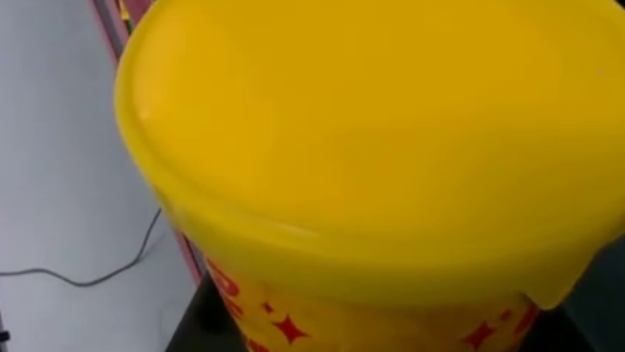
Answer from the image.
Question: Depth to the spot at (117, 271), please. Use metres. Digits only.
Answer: 1.19

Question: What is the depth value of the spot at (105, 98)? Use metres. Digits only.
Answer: 1.53

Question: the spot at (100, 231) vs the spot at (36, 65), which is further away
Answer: spot at (36, 65)

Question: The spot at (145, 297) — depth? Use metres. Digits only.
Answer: 1.16

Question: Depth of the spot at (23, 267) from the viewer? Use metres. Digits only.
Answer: 1.18

